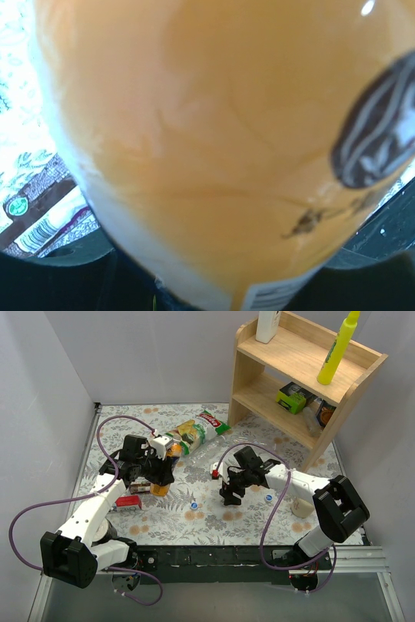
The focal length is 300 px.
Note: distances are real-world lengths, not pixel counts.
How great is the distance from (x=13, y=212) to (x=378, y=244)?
39.0 cm

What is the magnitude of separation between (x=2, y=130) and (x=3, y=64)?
2.13 inches

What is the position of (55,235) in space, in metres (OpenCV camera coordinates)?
(-0.132, 0.070, 0.260)

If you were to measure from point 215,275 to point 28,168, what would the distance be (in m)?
0.266

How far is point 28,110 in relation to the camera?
25.7 centimetres

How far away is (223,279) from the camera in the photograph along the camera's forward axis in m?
0.049

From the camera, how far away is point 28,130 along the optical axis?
259mm

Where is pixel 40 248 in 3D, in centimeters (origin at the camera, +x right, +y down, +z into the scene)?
(-14.4, 8.0, 25.7)

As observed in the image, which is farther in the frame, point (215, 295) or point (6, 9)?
point (6, 9)

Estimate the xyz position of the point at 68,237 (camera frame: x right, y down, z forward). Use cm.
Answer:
(-12.5, 7.4, 26.8)

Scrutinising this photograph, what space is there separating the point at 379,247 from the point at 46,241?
0.366 metres

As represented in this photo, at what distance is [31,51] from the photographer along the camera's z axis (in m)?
0.253

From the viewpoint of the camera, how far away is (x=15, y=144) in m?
0.258

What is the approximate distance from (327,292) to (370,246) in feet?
1.233

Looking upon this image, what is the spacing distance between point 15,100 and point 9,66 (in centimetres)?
2.8

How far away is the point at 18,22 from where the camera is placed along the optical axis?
9.79 inches

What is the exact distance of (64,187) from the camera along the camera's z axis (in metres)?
0.256

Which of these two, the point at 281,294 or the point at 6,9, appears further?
the point at 6,9

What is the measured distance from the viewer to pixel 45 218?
254mm

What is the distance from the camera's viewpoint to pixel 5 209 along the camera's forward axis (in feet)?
0.825
